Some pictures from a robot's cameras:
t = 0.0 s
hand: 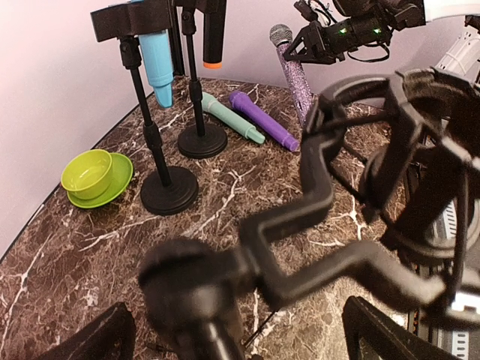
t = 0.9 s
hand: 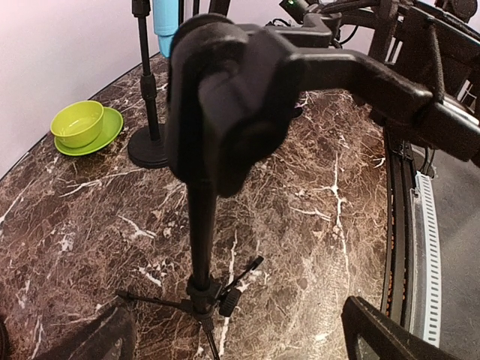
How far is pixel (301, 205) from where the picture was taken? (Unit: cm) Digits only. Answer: 40.5
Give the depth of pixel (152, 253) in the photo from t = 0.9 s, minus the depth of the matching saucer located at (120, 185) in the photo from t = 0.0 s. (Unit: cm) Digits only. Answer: -14.0
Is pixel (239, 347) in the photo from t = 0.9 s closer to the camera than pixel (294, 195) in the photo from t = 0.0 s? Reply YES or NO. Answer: YES
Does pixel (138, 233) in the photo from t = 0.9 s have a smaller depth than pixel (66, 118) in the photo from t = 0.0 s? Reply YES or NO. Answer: YES
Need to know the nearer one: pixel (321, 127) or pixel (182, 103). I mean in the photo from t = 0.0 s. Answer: pixel (321, 127)
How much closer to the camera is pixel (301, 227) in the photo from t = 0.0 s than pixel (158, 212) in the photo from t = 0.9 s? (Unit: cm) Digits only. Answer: 31.6
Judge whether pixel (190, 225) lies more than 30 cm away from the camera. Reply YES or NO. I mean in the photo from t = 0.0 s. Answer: YES
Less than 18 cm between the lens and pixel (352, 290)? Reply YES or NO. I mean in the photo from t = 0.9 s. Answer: NO
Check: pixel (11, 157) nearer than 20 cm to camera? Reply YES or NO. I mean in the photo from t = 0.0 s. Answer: NO
